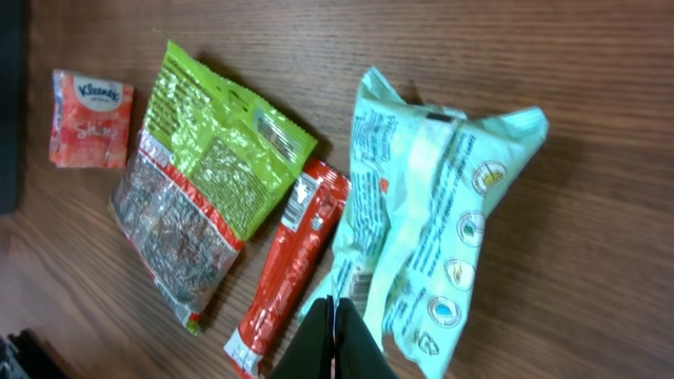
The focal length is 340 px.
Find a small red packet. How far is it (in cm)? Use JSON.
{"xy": [92, 100], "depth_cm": 26.7}
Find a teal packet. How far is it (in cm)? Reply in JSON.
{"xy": [380, 254], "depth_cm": 15.4}
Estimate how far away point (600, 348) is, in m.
0.13
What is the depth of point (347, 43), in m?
0.18
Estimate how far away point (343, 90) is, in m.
0.19
